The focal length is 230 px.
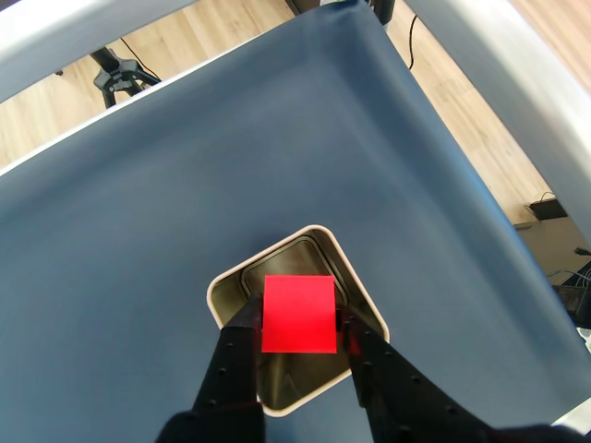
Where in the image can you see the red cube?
(299, 314)

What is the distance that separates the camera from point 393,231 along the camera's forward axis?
0.610ft

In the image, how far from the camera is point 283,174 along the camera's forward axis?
187 mm

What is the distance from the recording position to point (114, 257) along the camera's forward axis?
18.5 cm

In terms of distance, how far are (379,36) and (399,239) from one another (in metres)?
0.169

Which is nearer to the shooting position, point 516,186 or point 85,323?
point 85,323

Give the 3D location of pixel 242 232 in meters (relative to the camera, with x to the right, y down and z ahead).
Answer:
(-0.038, 0.009, 0.186)

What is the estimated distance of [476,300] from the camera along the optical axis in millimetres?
184

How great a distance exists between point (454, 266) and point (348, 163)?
120 mm

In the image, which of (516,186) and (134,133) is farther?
(516,186)

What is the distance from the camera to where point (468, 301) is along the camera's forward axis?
0.605ft

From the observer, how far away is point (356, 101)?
0.189 m

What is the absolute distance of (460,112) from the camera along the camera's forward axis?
77.7cm

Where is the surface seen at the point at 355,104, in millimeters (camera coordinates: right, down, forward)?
(55, -97, 189)

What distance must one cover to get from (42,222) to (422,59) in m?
1.060

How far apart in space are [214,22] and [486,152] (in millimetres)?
1037

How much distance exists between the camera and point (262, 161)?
0.187 metres

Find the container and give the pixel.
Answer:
[368,310]
